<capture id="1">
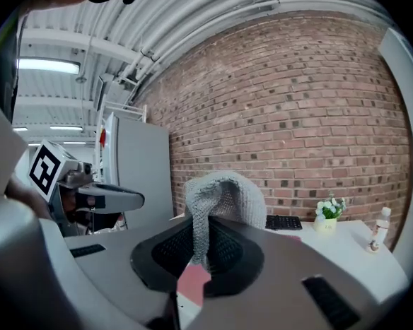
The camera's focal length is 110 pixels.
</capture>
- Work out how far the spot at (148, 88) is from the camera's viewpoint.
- 140.5 cm
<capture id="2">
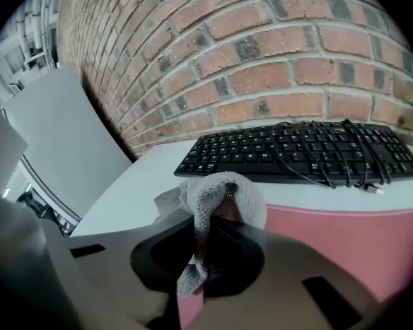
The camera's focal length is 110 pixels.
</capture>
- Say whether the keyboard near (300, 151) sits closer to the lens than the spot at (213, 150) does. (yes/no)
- Yes
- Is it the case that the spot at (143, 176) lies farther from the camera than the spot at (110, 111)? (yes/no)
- No
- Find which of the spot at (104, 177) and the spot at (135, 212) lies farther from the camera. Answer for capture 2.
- The spot at (104, 177)
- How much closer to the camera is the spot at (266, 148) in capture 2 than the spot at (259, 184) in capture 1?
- 50.9 cm
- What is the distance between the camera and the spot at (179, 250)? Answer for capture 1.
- 7.2 cm
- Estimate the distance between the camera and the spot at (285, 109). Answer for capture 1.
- 52.7 cm
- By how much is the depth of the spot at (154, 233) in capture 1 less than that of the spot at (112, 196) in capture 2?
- 18.4 cm
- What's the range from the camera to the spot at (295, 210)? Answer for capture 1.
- 52.1 cm
